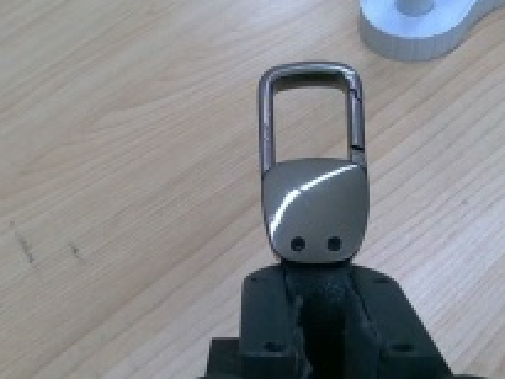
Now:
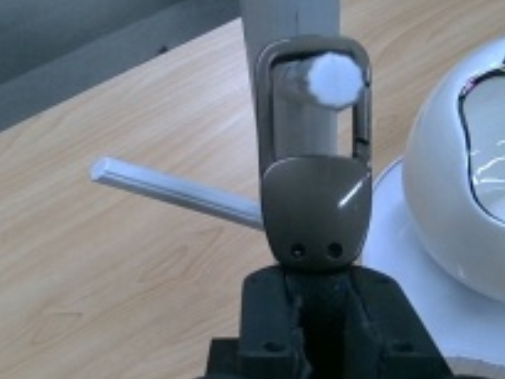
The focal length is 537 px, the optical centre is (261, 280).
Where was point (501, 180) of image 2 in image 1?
out of view
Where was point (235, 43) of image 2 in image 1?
out of view
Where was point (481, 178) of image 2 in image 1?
out of view
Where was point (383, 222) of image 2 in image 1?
out of view
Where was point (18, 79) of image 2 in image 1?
out of view
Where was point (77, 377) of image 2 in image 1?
[195, 33]
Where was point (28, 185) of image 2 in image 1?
out of view
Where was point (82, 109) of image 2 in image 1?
out of view
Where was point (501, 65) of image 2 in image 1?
out of view
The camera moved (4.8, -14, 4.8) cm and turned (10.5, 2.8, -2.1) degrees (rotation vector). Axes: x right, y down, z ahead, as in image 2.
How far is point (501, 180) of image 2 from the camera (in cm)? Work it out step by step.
Match in image 1: out of view, so can't triangulate
Estimated depth ≈ 29.8 cm
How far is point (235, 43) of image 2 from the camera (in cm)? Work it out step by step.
Match in image 1: out of view, so can't triangulate
Estimated depth ≈ 44.5 cm
